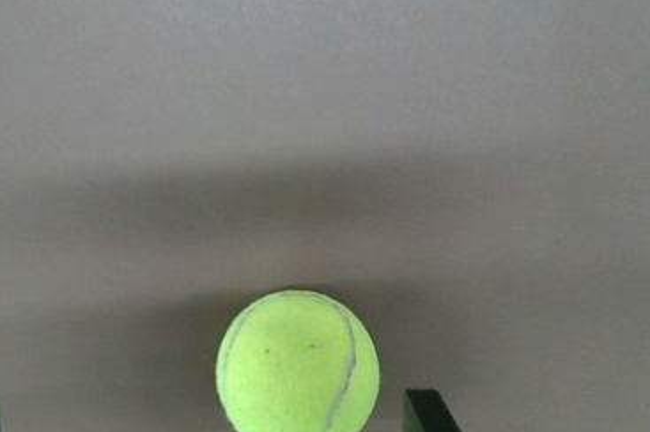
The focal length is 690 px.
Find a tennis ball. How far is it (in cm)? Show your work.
Location: (298, 374)
Edges: (215, 376), (379, 376)
Size in pixels = 379 - 215 = 164 px
Actual size ≈ 6.5 cm
Distance = focal length * actual size / size in pixels = 690 * 6.5 / 164 = 27.3 cm
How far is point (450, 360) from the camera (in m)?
0.310
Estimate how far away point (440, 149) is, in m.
0.300
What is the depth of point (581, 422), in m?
0.311
